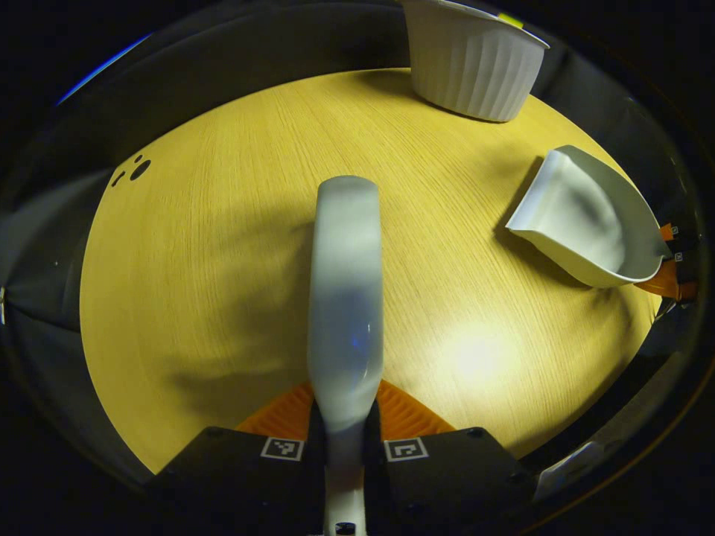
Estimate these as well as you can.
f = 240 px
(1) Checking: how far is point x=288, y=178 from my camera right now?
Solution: Depth: 21.6 cm.
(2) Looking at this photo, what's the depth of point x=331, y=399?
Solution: Approximately 8.8 cm.
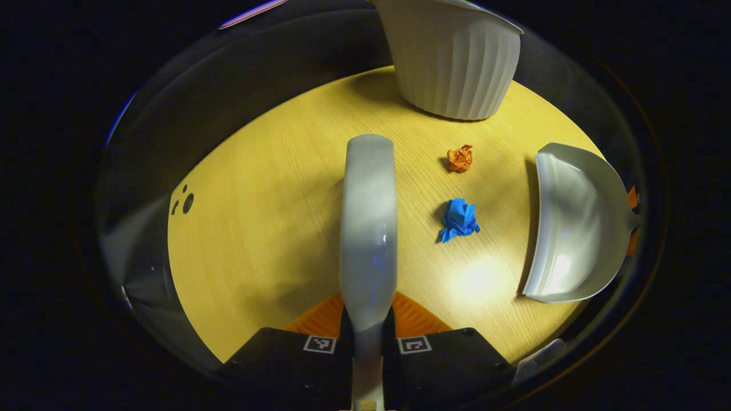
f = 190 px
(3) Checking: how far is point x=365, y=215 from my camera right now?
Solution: Depth: 10.6 cm.
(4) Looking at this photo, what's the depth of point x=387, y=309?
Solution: Approximately 9.3 cm.
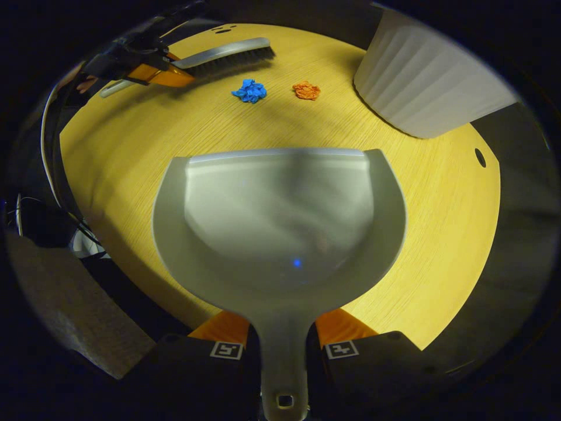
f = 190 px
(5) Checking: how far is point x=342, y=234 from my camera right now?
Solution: Depth: 16.2 cm.
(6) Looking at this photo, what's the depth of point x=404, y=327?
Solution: Approximately 18.0 cm.
